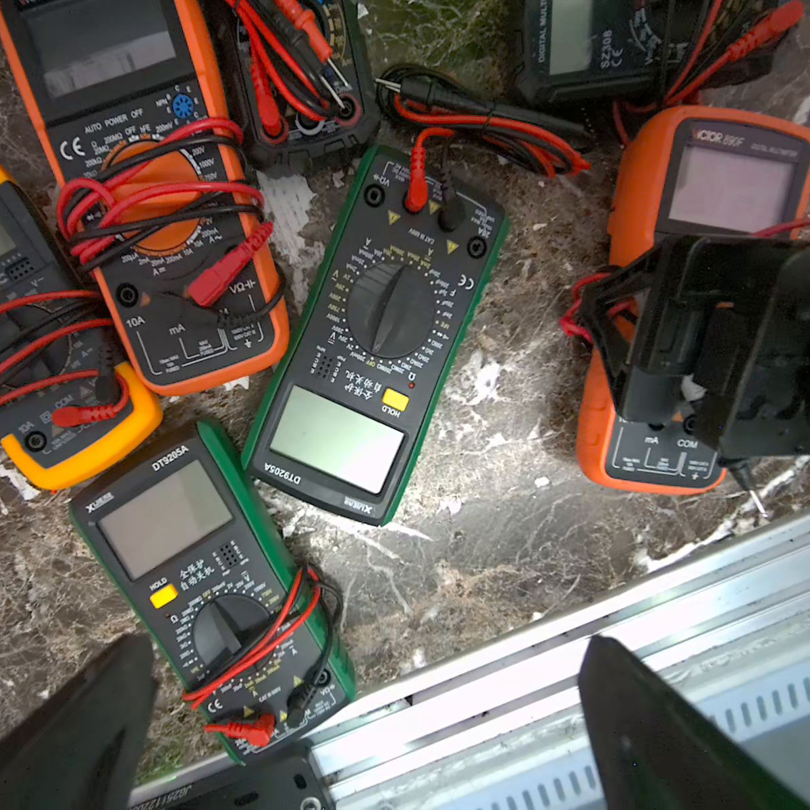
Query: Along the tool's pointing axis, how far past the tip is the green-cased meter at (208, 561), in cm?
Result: 11.4 centimetres.
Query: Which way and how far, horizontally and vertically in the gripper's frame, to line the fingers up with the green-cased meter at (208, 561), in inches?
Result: Left 3.2 inches, then down 3.4 inches.
